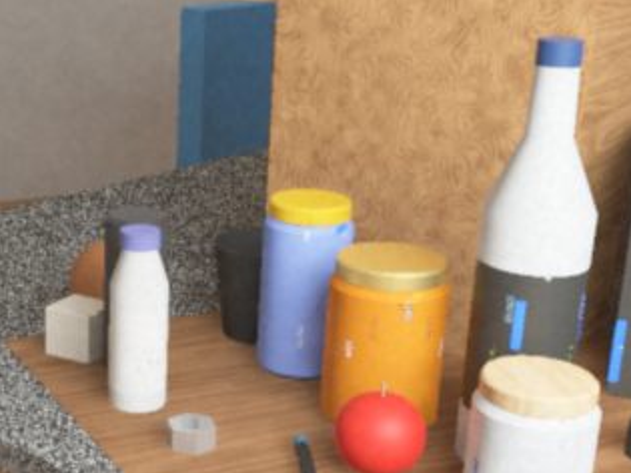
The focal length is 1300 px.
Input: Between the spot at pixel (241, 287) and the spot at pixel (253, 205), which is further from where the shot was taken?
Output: spot at pixel (253, 205)
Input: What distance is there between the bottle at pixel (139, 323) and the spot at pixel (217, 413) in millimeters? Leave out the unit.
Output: 96
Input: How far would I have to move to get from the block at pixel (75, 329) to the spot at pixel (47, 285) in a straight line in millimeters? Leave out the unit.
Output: 207
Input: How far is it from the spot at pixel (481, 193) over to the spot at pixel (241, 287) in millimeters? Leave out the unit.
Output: 217
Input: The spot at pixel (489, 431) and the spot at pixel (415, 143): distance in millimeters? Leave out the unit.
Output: 354
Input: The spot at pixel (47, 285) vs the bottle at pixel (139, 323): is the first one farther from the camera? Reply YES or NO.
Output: YES.
